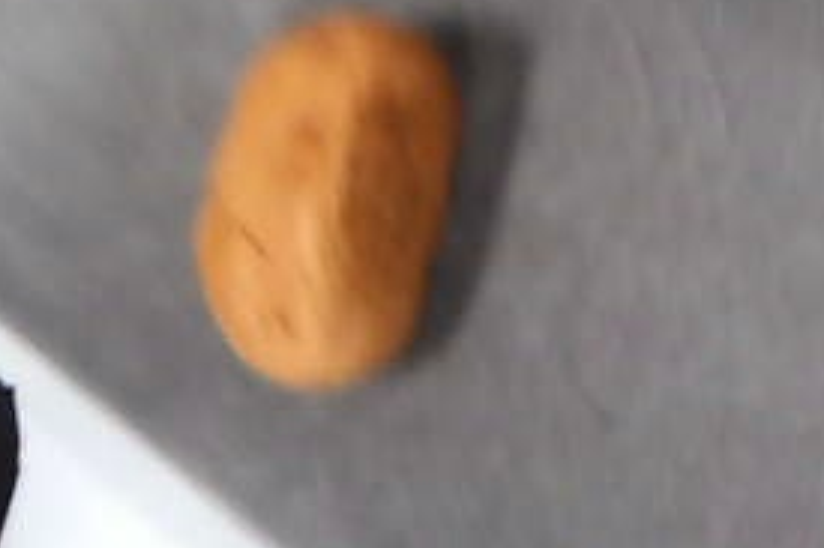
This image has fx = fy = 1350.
- the potato near (319, 226) width, estimated (centimeters): 5.8
- the potato near (319, 226) observed depth (centimeters): 31.0
